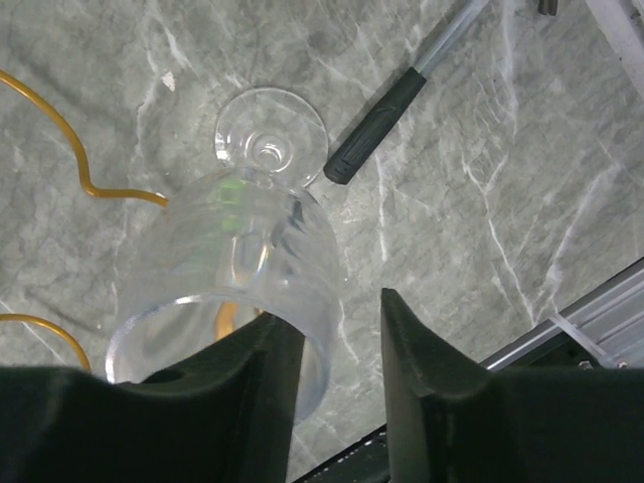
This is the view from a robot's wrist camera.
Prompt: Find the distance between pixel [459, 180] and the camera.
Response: The camera is 28.1 centimetres from pixel [459, 180].

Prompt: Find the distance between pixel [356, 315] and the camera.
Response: The camera is 34.1 centimetres from pixel [356, 315].

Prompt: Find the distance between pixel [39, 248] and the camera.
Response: The camera is 31.4 centimetres from pixel [39, 248].

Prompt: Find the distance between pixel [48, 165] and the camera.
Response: The camera is 28.2 centimetres from pixel [48, 165].

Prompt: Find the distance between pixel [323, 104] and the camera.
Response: The camera is 25.8 centimetres from pixel [323, 104].

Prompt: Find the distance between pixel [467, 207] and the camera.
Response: The camera is 29.1 centimetres from pixel [467, 207].

